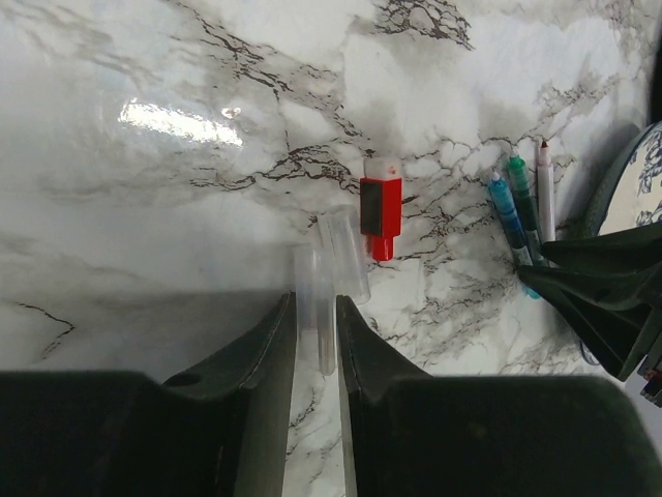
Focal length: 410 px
Query: Which of the two, point [401, 112] or point [617, 25], is further from the camera?
Result: Farther: point [617, 25]
Query: Determine whether point [625, 22] is positioned at a distance of less than 20 cm from the camera. Write 1 for yes and 0 for no.
Result: 0
Query: Farther one, point [249, 332] or point [307, 380]?
Result: Point [307, 380] is farther.
Query: How far from the camera would you say point [359, 22] is?
Result: The depth is 14.3 cm.
Query: What's the camera's distance to point [568, 126]?
Result: Maybe 26.8 cm.
